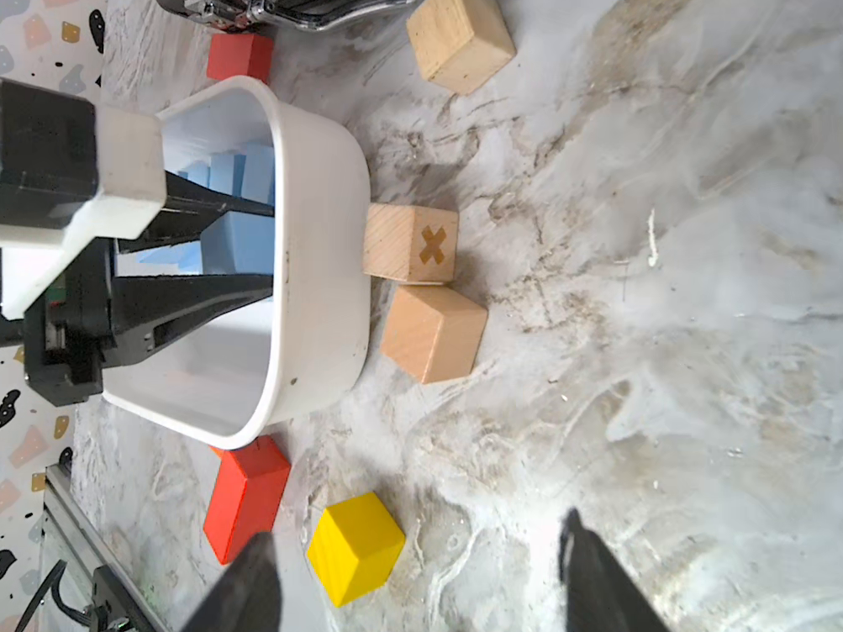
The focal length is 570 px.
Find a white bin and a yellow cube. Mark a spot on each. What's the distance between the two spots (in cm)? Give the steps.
White bin: pixel (297, 353), depth: about 24.3 cm
Yellow cube: pixel (360, 539), depth: about 25.5 cm
Difference across the image: about 8.4 cm
Depth difference = 25.5 - 24.3 = 1.2 cm
Total distance = sqrt(difference across the image^2 + depth difference^2) = sqrt(8.4^2 + 1.2^2) = 8.5 cm
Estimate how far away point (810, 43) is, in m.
0.166
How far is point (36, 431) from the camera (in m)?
0.675
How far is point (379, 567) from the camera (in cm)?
26.1
